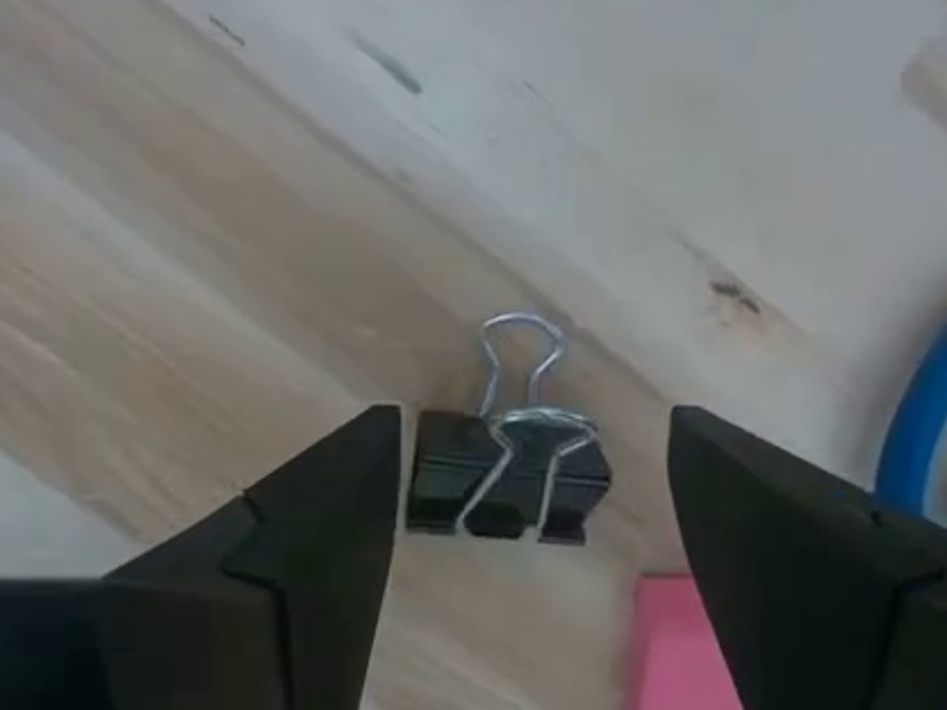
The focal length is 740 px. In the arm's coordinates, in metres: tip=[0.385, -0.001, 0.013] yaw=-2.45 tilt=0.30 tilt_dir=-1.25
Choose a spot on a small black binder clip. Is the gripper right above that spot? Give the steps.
Small black binder clip: pixel (511, 485)
Going straight down, the gripper lands at: (516, 404)
Offset right in the picture ≈ -0.002 m
Offset up in the picture ≈ -0.013 m
Picture right, in the arm's axes = (cos(yaw), sin(yaw)) = (cos(-2.45), sin(-2.45)) = (-0.770, -0.638)
Picture up, in the arm's axes = (-sin(yaw), cos(yaw)) = (0.638, -0.770)
Move = offset right × picture right + offset up × picture up = -0.002 × (-0.770, -0.638) + (-0.013) × (0.638, -0.770) = (-0.007, 0.011) m
Goal = tip + move = (0.385, -0.001) + (-0.007, 0.011) = (0.378, 0.010) m
Length of the move = √((-0.007)² + 0.011²) = 0.013 m
Lined up (within 0.02 m)? 0.013 < 0.02, so yes
